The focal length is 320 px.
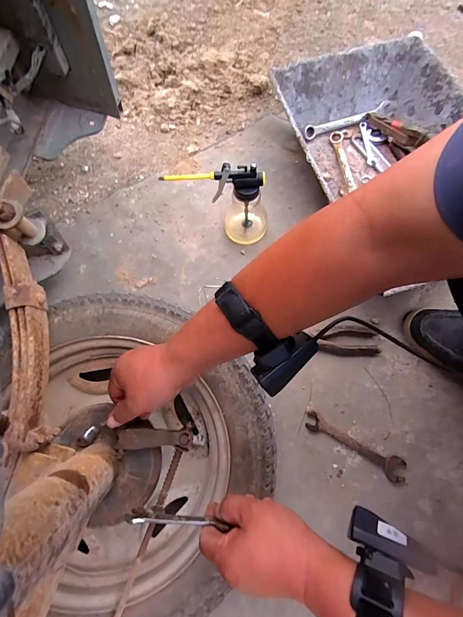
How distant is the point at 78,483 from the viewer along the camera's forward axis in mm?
278

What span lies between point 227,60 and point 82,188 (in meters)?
0.453

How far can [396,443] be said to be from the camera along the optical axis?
497mm

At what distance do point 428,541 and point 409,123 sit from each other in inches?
28.68

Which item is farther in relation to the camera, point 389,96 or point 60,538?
point 389,96

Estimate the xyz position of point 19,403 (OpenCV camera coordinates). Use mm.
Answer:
(-216, 97, 324)

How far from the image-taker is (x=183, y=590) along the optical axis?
1.242ft

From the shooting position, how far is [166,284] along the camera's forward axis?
1.872ft

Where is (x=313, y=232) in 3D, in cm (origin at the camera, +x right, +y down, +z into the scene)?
(6.2, -5.7, 23.9)

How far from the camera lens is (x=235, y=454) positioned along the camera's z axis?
41.3cm

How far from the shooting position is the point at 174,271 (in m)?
0.580

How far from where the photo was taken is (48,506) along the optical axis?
0.742 feet

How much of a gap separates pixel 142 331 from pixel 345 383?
33.6 cm

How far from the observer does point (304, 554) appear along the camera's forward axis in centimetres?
27.6

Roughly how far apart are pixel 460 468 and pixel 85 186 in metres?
0.827

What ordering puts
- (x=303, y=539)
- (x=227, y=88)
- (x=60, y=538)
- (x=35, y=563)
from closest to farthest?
(x=35, y=563), (x=60, y=538), (x=303, y=539), (x=227, y=88)

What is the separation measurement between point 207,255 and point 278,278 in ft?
1.147

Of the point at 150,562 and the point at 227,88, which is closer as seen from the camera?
the point at 150,562

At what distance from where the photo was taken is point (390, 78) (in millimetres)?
633

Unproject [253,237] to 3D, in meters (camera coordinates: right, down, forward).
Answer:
(0.042, -0.136, 0.609)

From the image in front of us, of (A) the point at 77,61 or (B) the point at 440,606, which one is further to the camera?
(A) the point at 77,61

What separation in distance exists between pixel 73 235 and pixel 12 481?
0.430m

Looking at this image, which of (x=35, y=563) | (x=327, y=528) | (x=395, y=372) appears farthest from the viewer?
(x=395, y=372)
